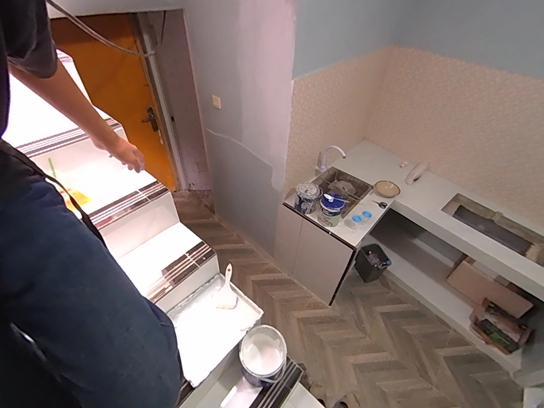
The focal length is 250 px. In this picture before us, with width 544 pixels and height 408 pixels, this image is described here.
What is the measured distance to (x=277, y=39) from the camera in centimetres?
125.5

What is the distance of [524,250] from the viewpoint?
6.657ft

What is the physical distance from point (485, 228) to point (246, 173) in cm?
215.9

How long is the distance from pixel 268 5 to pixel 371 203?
4.935ft

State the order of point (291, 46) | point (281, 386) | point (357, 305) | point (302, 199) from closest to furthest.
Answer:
point (281, 386) < point (291, 46) < point (302, 199) < point (357, 305)

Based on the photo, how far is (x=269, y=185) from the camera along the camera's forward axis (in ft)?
6.46

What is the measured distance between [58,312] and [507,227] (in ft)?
9.35

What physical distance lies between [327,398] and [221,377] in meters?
1.07

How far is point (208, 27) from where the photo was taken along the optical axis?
152.2cm

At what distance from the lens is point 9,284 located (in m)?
0.34

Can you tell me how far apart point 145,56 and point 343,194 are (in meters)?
2.17

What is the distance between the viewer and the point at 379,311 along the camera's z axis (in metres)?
2.30

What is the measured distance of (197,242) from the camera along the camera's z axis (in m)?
1.14

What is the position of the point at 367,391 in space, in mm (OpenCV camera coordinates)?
(710, 1397, 1872)

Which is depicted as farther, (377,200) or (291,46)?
(377,200)

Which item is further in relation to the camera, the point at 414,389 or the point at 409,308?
the point at 409,308

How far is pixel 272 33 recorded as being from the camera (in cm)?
125.7

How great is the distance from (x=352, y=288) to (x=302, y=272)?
550 mm

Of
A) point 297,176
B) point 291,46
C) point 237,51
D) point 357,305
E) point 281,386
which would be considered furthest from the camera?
point 357,305

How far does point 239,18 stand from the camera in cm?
135.3

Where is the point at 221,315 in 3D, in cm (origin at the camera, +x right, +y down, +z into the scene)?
(-21.7, 47.2, 107.1)

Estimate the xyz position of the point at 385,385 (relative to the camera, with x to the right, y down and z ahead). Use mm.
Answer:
(856, 1368, 1902)

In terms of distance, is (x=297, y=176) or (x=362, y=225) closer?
(x=362, y=225)
